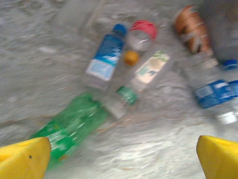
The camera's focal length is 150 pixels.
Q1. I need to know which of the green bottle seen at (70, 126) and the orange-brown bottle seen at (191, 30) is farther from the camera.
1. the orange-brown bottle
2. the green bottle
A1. 1. the orange-brown bottle

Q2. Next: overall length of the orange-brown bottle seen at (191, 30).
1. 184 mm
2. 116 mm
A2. 2. 116 mm

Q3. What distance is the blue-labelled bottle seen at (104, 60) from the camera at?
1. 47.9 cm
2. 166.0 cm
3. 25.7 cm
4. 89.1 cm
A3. 3. 25.7 cm

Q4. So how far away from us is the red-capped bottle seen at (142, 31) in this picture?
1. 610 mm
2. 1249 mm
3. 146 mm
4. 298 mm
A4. 4. 298 mm

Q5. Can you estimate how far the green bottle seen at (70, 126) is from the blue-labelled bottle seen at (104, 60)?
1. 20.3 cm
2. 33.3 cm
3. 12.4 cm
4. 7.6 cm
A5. 3. 12.4 cm

